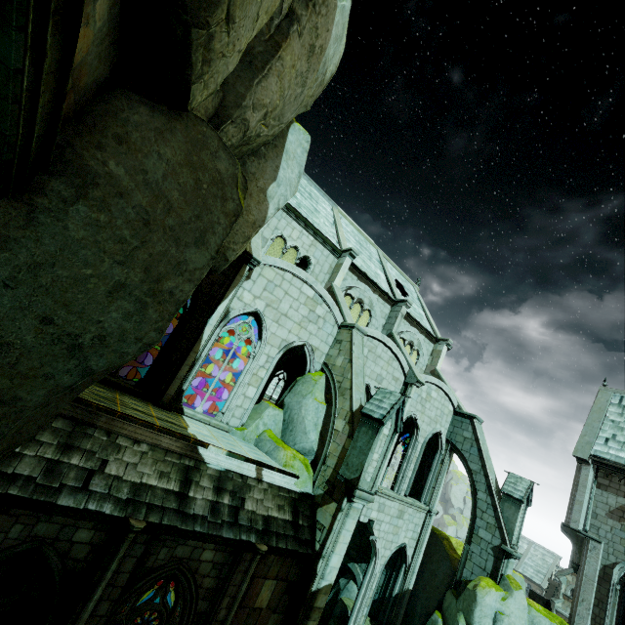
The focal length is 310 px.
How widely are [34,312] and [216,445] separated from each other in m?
6.85

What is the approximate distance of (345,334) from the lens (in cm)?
1482

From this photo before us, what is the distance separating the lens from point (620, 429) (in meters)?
19.4

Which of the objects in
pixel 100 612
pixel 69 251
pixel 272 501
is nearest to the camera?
pixel 69 251

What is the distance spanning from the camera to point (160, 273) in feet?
16.7

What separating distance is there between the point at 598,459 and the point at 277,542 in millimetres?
20369

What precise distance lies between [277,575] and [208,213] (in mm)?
10409

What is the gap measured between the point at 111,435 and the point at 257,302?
6867 millimetres

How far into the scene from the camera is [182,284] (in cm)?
552

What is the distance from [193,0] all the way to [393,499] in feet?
67.4

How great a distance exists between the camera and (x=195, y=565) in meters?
8.03

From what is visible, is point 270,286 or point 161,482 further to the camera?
point 270,286

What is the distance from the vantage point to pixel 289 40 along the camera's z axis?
655 cm

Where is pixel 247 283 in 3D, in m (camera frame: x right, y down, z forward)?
(-2.66, -1.18, 12.79)

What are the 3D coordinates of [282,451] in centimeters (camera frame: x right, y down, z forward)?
(-110, 514, 1153)

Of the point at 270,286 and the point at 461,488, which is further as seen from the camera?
the point at 461,488

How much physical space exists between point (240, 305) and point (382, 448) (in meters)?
7.51

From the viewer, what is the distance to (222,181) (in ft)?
18.8

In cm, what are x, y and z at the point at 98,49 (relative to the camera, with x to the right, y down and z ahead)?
(-212, -260, 308)

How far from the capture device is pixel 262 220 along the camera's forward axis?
8844 mm

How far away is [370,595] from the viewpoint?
16750mm

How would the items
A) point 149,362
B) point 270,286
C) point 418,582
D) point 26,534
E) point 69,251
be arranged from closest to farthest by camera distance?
1. point 69,251
2. point 26,534
3. point 270,286
4. point 418,582
5. point 149,362
